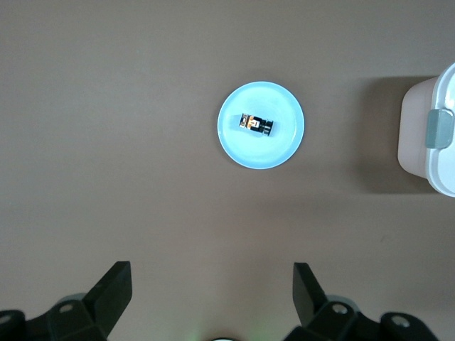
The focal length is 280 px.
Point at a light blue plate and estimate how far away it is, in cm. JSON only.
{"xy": [264, 99], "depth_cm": 59.1}
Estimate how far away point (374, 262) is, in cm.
65.6
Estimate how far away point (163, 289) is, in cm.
67.4
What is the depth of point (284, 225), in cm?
64.3
